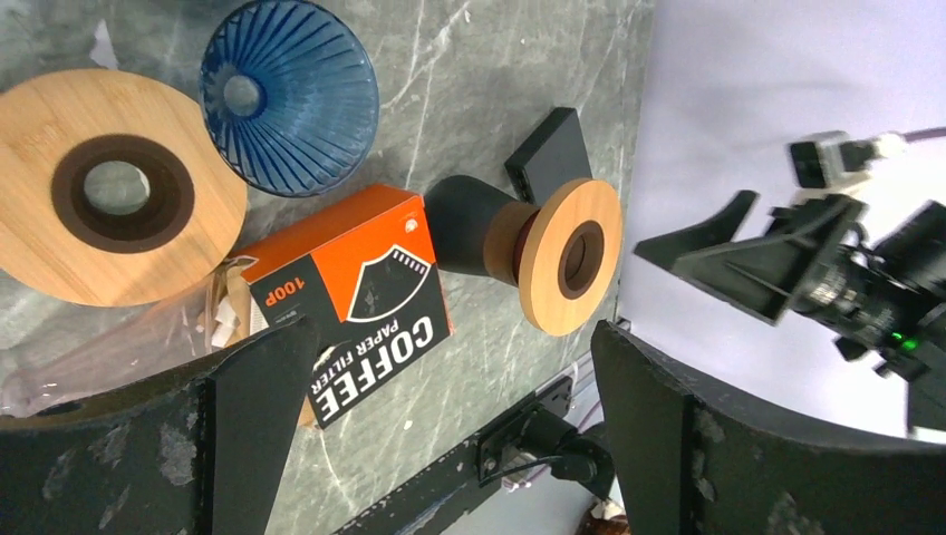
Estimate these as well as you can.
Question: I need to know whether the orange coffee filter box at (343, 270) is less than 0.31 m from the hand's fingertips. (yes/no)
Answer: yes

